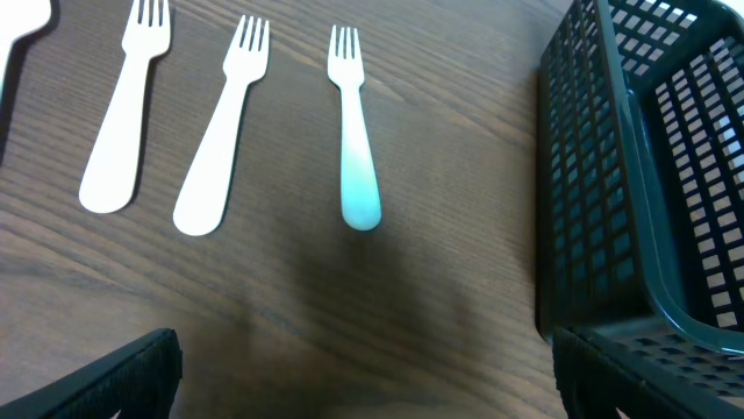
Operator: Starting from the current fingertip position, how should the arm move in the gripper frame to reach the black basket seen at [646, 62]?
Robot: right: 23.4 cm, up: 4.5 cm, forward: 27.4 cm
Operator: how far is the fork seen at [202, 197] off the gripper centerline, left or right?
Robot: left: 8.9 cm
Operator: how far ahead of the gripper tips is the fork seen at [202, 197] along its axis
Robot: 10.8 cm
